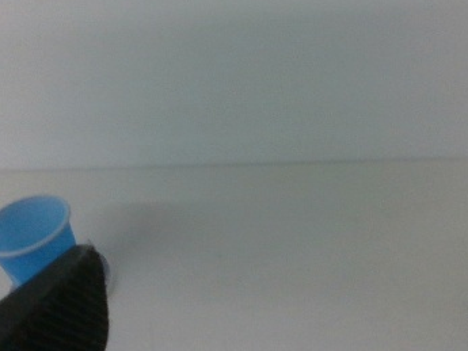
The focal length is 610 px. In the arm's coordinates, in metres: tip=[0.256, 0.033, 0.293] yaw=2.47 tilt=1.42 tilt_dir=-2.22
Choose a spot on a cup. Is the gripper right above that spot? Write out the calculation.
Cup: at (30, 240)
Spot straight below the gripper: below the image
Gap right in the image ≈ -0.228 m
Gap up in the image ≈ 0.316 m
Image right, in the arm's axes = (cos(yaw), sin(yaw)) = (cos(2.47), sin(2.47)) = (-0.783, 0.622)
Image up, in the arm's axes = (-sin(yaw), cos(yaw)) = (-0.622, -0.783)
Move = gap right × image right + gap up × image up = -0.228 × (-0.783, 0.622) + 0.316 × (-0.622, -0.783) = (-0.018, -0.389) m
Target = tip + move = (0.256, 0.033) + (-0.018, -0.389) = (0.238, -0.356) m
Length of the move = √((-0.018)² + (-0.389)²) = 0.389 m
Lined up (within 0.02 m)? 0.389 ≥ 0.02, so no
